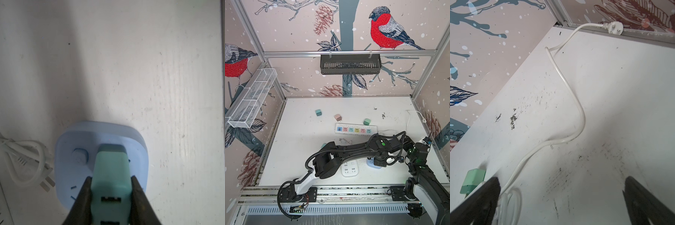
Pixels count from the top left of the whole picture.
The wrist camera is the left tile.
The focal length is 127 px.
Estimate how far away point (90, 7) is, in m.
0.121
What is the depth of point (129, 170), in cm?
9.0
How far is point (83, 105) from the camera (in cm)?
14.4
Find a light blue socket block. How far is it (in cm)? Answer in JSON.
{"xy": [67, 165], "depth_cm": 13.0}
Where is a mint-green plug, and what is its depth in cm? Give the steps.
Pixel: (111, 171)
Edge pixels: (91, 184), (131, 184)
Span in the image = 131 - 91 = 40 px
Actual span ≈ 2.5 cm
Distance from the camera = focal length · actual span / span in the image = 127 · 2.5 / 40 = 7.9 cm
